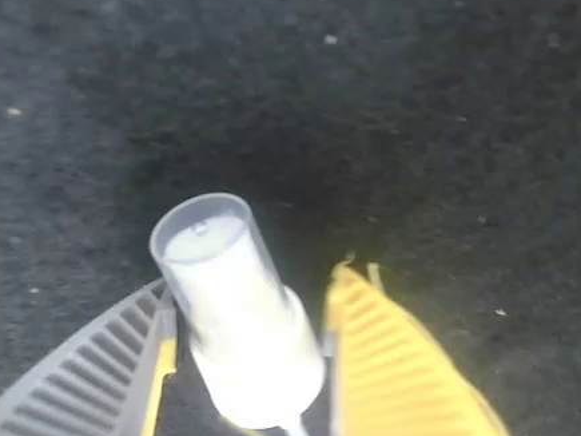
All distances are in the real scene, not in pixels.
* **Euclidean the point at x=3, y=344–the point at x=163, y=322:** 4cm
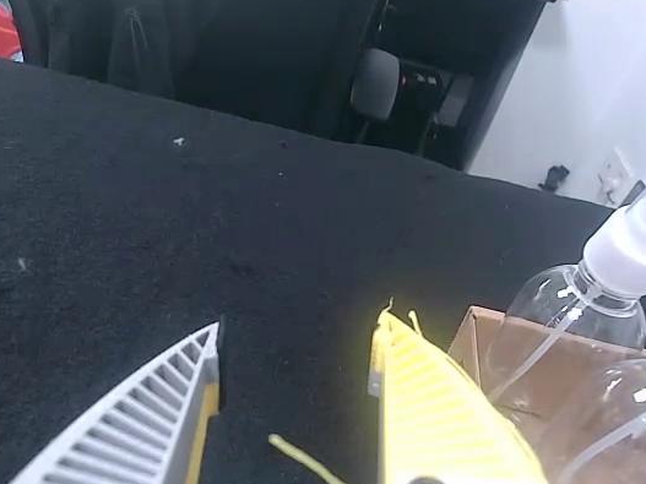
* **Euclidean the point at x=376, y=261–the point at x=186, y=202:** 15cm
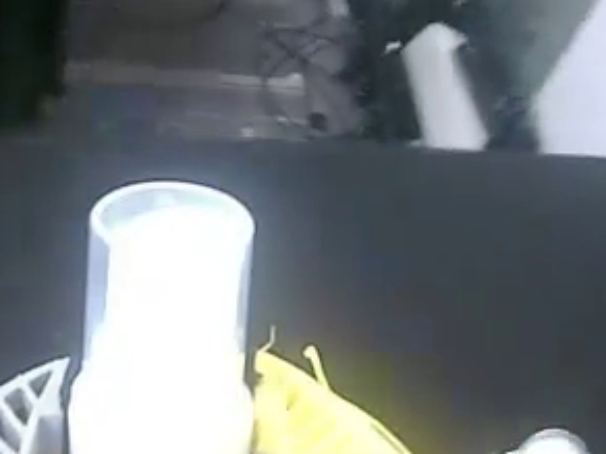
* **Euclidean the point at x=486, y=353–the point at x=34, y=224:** 24cm
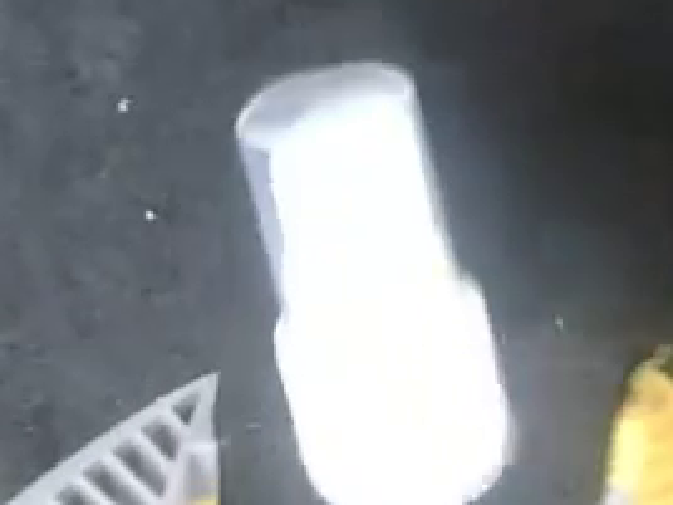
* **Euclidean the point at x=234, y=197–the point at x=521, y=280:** 3cm
